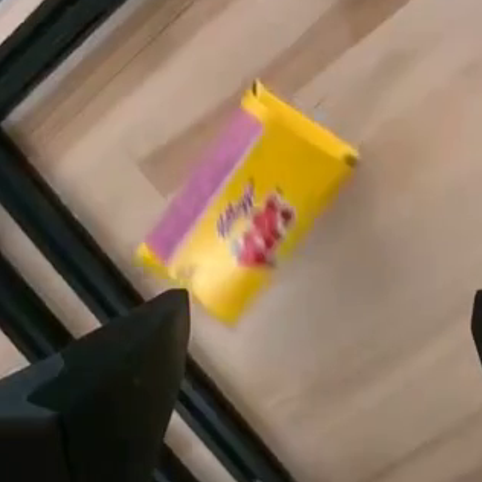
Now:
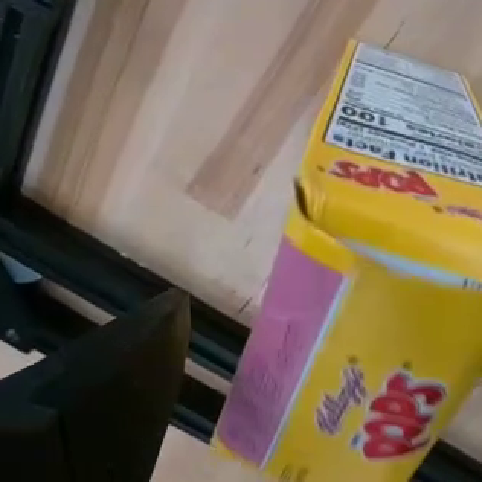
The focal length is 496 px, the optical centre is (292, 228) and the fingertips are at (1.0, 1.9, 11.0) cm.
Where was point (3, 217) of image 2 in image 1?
out of view
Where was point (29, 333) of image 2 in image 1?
out of view
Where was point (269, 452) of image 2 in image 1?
[178, 247]
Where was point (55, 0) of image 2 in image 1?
out of view
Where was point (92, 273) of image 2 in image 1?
[34, 203]
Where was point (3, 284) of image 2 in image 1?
out of view
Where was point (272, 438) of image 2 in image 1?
[184, 236]
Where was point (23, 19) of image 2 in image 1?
out of view
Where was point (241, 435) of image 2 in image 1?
[168, 236]
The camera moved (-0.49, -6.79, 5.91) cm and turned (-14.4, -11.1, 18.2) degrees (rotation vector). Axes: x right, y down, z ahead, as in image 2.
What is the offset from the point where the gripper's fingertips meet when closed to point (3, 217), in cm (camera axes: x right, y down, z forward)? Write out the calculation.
In image 1: out of view, so can't triangulate
Estimated depth: about 22.3 cm
Right of the camera = (x - centre x) * depth / focal length = (3 - 292) * 22.3 / 496 = -13.0 cm
Down from the camera = (y - centre y) * depth / focal length = (217 - 228) * 22.3 / 496 = -0.5 cm
From the fingertips = (right, down, depth) - fingertips = (-13.0, -0.5, 22.3) - (1.0, 1.9, 11.0) = (-14.0, -2.4, 11.3) cm
Between the fingers? no
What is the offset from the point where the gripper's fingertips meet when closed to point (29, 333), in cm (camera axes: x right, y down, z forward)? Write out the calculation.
In image 1: out of view, so can't triangulate
Estimated depth: about 25.5 cm
Right of the camera: about -13.7 cm
Down from the camera: about 5.4 cm
From the fingertips = (right, down, depth) - fingertips = (-13.7, 5.4, 25.5) - (1.0, 1.9, 11.0) = (-14.7, 3.5, 14.5) cm
Between the fingers? no
